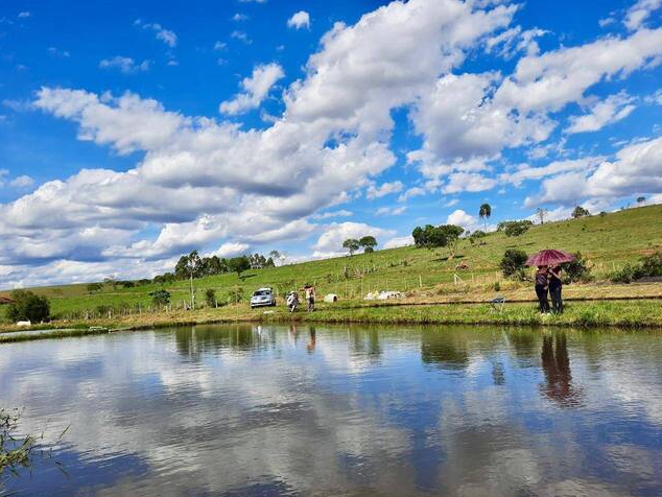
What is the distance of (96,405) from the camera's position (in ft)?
41.8

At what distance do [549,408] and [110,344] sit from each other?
27182 mm

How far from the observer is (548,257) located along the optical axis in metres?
23.5

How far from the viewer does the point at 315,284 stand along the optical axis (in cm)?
7380

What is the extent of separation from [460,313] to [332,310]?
13.9m

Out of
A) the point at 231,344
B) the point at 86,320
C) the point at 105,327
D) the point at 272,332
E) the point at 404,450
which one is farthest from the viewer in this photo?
the point at 86,320

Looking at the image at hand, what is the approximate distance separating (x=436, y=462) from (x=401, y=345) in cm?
1277

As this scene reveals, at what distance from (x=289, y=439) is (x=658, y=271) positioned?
115 feet

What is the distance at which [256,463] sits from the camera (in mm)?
7880

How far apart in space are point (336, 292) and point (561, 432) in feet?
164

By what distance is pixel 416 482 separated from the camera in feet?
22.1

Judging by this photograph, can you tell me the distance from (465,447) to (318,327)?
23.4m

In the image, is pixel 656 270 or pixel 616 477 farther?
pixel 656 270

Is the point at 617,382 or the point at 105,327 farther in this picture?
the point at 105,327

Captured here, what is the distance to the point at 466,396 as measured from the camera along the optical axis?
1100 cm

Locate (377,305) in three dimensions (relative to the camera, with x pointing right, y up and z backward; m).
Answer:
(3.71, -4.56, -40.18)

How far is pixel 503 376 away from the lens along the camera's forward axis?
41.8ft

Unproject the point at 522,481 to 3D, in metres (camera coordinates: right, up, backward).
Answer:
(2.50, -3.05, -6.57)

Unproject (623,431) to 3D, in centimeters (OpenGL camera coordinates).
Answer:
(475, -298, -817)

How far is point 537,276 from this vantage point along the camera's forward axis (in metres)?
23.0

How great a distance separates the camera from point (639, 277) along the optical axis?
1375 inches

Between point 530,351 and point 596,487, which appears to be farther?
point 530,351

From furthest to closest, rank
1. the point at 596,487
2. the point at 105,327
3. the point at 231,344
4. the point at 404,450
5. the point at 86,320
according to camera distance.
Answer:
the point at 86,320 → the point at 105,327 → the point at 231,344 → the point at 404,450 → the point at 596,487
